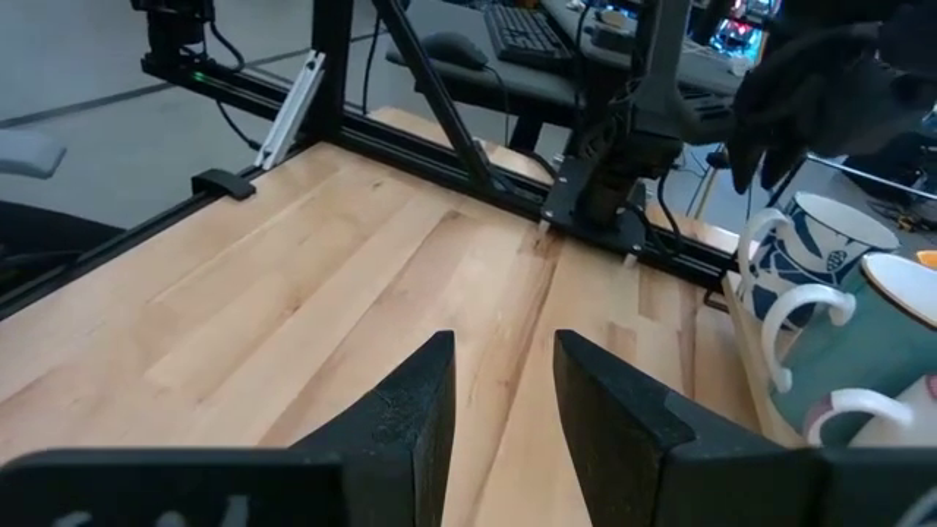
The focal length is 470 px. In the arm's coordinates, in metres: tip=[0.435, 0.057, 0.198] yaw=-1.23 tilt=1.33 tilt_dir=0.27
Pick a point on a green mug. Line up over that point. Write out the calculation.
Green mug: pixel (867, 346)
Where the gripper would land: below the image
Gap right in the image ~ 0.275 m
Gap up in the image ~ 0.137 m
Image right, in the arm's axes = (cos(yaw), sin(yaw)) = (cos(-1.23), sin(-1.23)) = (0.334, -0.942)
Image up, in the arm's axes = (-sin(yaw), cos(yaw)) = (0.942, 0.334)
Move = gap right * image right + gap up * image up = 0.275 * (0.334, -0.942) + 0.137 * (0.942, 0.334) = (0.221, -0.213) m
Target = tip + move = (0.435, 0.057) + (0.221, -0.213) = (0.656, -0.156) m
Length of the move = sqrt(0.221**2 + (-0.213)**2) = 0.307 m
Lined up before moving (within 0.02 m)? 0.307 >= 0.02, so no
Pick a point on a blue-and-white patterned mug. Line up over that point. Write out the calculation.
Blue-and-white patterned mug: pixel (817, 240)
Where the gripper would land: below the image
Gap right in the image ~ 0.296 m
Gap up in the image ~ 0.241 m
Image right, in the arm's axes = (cos(yaw), sin(yaw)) = (cos(-1.23), sin(-1.23)) = (0.334, -0.942)
Image up, in the arm's axes = (-sin(yaw), cos(yaw)) = (0.942, 0.334)
Move = gap right * image right + gap up * image up = 0.296 * (0.334, -0.942) + 0.241 * (0.942, 0.334) = (0.326, -0.198) m
Target = tip + move = (0.435, 0.057) + (0.326, -0.198) = (0.761, -0.141) m
Length of the move = sqrt(0.326**2 + (-0.198)**2) = 0.381 m
Lined up before moving (within 0.02 m)? 0.381 >= 0.02, so no
